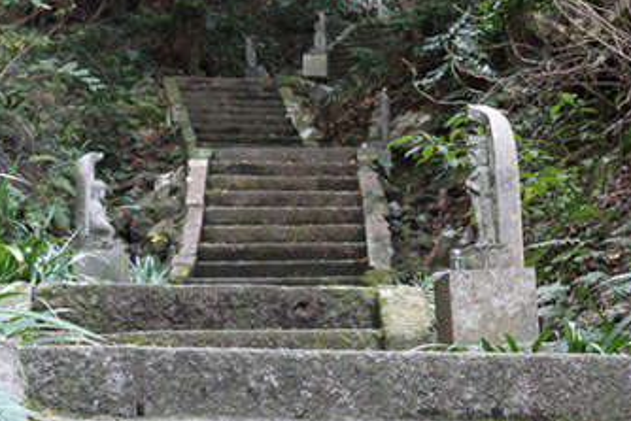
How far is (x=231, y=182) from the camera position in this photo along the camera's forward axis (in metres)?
11.9

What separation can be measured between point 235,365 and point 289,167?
918cm

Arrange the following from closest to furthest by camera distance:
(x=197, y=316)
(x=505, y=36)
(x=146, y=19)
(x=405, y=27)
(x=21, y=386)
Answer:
(x=21, y=386), (x=197, y=316), (x=505, y=36), (x=405, y=27), (x=146, y=19)

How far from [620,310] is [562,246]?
4.68 feet

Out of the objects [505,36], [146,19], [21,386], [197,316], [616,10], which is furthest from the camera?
[146,19]

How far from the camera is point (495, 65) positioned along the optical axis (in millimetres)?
10880

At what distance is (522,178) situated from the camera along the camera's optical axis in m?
6.84

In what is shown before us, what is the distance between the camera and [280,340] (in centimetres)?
439

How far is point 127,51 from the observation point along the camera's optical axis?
55.3 feet

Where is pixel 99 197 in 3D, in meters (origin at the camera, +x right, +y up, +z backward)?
(-1.28, 0.08, -6.44)

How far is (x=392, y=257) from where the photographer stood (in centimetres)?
1043

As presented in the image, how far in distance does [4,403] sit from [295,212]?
29.5 feet

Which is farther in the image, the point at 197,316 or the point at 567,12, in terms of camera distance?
the point at 567,12

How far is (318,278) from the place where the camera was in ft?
33.2

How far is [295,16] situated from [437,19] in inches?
279

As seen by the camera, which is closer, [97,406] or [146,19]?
[97,406]

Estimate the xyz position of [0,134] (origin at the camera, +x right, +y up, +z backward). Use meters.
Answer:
(-2.81, 0.67, -9.65)

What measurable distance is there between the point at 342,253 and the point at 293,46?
8873mm

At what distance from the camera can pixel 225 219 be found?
36.4 feet

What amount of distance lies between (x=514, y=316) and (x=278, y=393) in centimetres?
145

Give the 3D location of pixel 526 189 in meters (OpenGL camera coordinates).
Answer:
(1.26, 0.13, -6.68)

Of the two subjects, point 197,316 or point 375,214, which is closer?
point 197,316

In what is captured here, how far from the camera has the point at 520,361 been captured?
3331 mm
